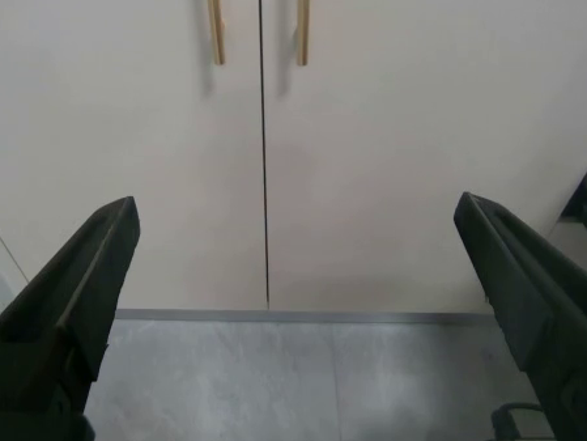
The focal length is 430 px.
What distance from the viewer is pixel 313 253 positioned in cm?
64.3

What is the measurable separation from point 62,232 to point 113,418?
0.34m

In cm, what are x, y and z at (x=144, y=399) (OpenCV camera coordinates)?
(-26.0, 31.3, 71.8)

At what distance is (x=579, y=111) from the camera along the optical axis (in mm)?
499

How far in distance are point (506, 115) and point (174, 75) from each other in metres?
0.38

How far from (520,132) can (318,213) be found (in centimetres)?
26.3

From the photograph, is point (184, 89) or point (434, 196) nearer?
point (184, 89)

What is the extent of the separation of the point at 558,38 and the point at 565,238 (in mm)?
318

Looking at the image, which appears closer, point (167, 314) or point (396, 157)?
point (396, 157)

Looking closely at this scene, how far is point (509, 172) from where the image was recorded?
1.815ft

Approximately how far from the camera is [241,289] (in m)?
0.70

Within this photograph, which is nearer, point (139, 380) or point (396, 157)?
point (396, 157)

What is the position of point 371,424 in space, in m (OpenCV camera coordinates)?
(0.130, 0.340, 0.705)

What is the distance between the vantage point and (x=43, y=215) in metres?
0.58

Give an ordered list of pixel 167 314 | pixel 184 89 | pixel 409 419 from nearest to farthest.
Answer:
pixel 184 89
pixel 409 419
pixel 167 314

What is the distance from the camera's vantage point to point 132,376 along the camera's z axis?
747mm

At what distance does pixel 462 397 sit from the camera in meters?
0.74

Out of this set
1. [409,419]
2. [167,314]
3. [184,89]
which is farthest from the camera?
[167,314]

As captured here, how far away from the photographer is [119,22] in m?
0.41

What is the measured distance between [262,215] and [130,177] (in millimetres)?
181

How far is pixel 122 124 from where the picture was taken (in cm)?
48.8

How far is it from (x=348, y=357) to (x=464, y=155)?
1.435 ft

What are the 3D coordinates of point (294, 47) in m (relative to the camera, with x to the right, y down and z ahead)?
(0.001, -0.175, 0.436)
